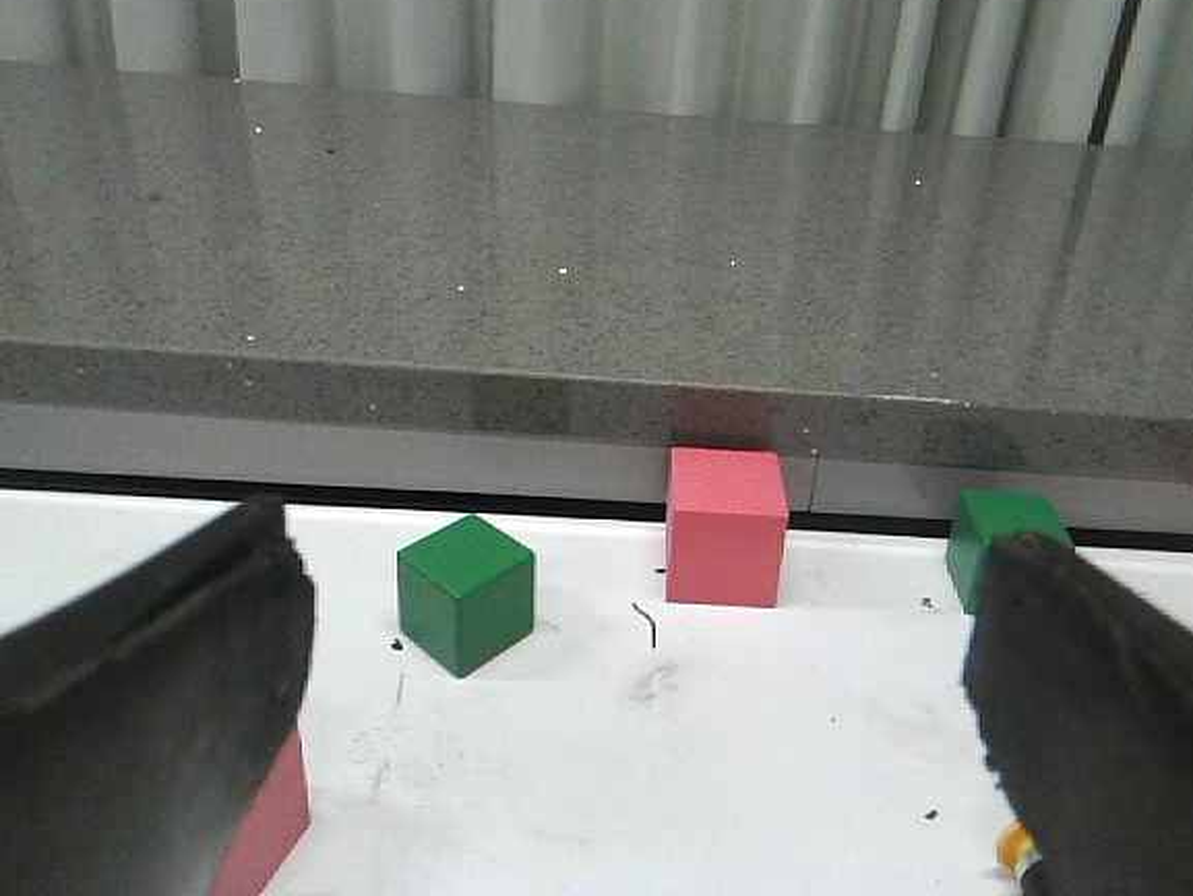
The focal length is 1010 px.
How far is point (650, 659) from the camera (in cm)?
50.3
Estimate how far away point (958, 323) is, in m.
0.66
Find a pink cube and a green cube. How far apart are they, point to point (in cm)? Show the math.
Pink cube: at (728, 514), depth ~ 51.3 cm
Green cube: at (466, 576), depth ~ 47.4 cm
Difference across the image ~ 12.7 cm
Depth difference = 51.3 - 47.4 = 3.9 cm
Total distance = sqrt(difference across the image**2 + depth difference**2) = sqrt(12.7**2 + 3.9**2) = 13.3 cm
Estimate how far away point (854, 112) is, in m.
1.16
